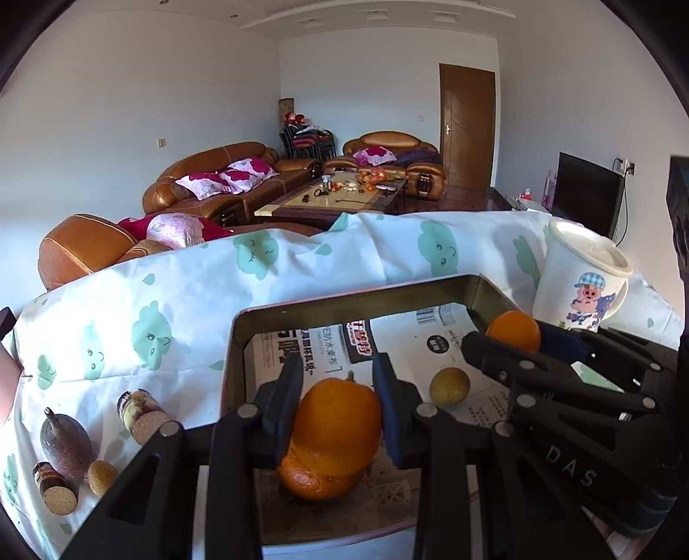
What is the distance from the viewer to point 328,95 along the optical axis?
3335 millimetres

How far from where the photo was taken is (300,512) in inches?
4.10

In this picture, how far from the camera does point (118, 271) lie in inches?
8.05

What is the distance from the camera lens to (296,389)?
3.91 inches

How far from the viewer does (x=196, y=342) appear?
20.3 cm

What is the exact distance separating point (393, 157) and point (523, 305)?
3.37 meters

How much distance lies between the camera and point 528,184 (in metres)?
2.29

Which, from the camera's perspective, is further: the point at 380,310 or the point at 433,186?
the point at 433,186

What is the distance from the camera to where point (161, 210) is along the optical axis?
73.13 inches

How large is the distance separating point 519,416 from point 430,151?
3720 millimetres

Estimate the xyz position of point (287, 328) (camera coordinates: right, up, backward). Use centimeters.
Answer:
(-3.7, -2.5, -19.7)

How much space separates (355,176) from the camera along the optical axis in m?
2.01

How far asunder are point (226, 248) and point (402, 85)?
4331 millimetres

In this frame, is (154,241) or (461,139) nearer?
(154,241)

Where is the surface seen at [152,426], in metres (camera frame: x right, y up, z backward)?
(-0.121, -0.086, -0.126)

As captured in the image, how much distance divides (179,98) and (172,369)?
10.335 ft

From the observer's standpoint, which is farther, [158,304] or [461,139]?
[461,139]

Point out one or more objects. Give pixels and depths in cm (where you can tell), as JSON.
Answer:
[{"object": "purple fruit", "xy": [65, 444]}, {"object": "small yellowish fruit", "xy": [101, 476]}, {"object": "small yellow-green fruit", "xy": [450, 386], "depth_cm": 14.6}, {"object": "paper-lined metal tin", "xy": [345, 302], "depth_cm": 19.2}, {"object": "orange", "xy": [338, 424], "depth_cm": 8.4}]
